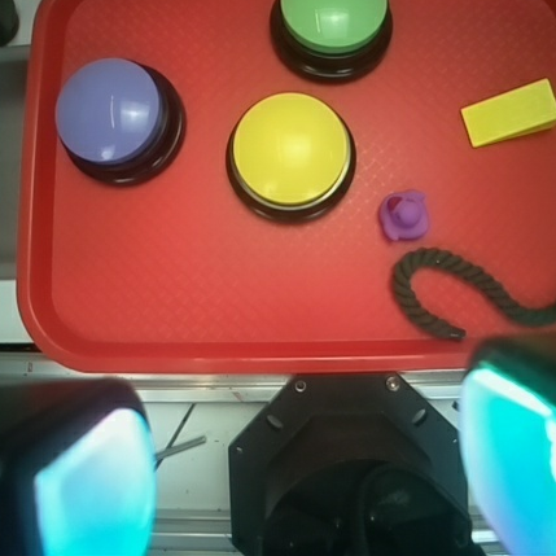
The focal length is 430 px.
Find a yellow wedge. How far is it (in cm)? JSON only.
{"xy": [512, 112], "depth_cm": 29.4}
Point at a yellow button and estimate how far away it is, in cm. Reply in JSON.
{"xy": [292, 149], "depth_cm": 26.8}
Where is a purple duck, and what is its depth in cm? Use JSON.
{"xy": [403, 214], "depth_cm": 27.6}
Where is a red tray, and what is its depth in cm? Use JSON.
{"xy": [178, 310], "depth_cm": 29.1}
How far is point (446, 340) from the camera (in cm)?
29.1
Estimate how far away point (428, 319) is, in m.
0.29
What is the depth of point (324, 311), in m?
0.29
